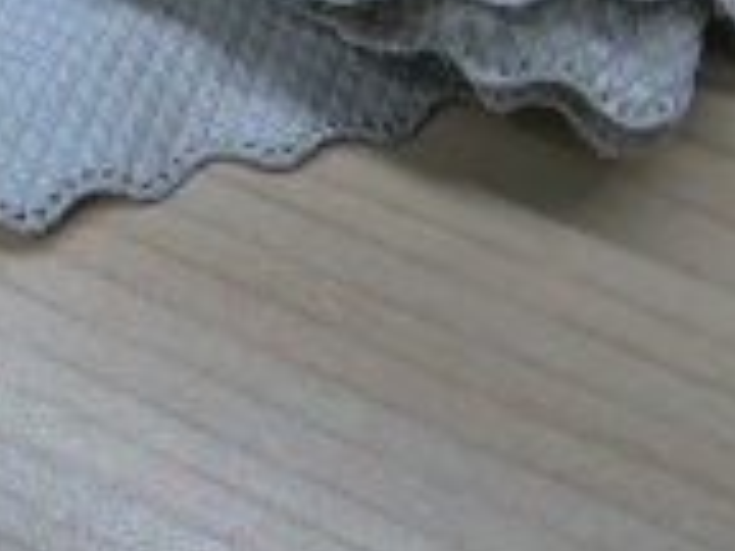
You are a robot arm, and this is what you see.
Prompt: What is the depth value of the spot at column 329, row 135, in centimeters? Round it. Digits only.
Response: 12

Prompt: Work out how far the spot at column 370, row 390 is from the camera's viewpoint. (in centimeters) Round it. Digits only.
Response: 11

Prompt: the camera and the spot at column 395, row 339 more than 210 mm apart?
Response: no

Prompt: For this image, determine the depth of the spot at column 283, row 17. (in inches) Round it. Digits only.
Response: 5

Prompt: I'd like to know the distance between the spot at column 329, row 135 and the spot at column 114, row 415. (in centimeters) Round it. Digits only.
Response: 4

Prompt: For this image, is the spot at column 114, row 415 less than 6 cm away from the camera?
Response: no

